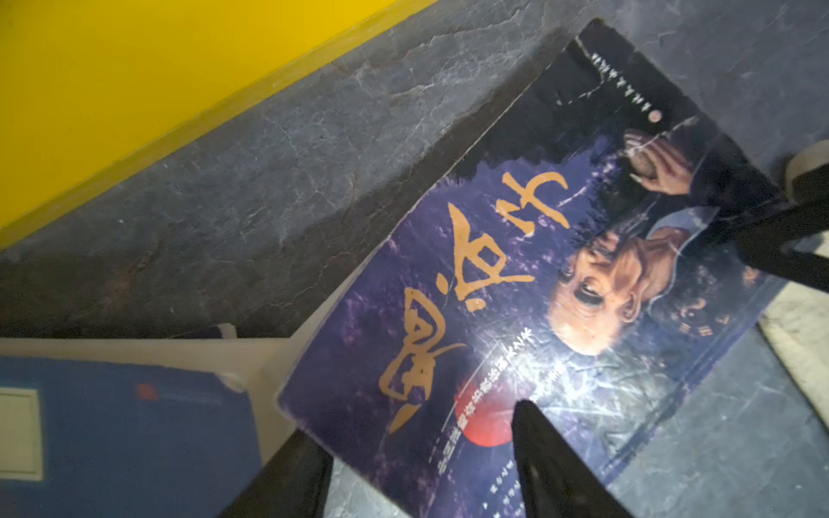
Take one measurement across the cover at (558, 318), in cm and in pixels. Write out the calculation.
Actual size ≈ 14.2 cm
Edges: (422, 197), (668, 416)
Size in the image = √((668 - 422)² + (416 - 197)²) = 329 px
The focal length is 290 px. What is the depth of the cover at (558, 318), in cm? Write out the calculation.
Distance from the camera = focal length × actual size / size in the image = 290 × 14.2 / 329 = 12.5 cm
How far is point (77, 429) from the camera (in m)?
0.098
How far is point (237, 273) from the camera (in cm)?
14.7
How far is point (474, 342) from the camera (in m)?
0.126
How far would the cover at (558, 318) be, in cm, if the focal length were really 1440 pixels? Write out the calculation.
Distance from the camera = focal length × actual size / size in the image = 1440 × 14.2 / 329 = 62.2 cm
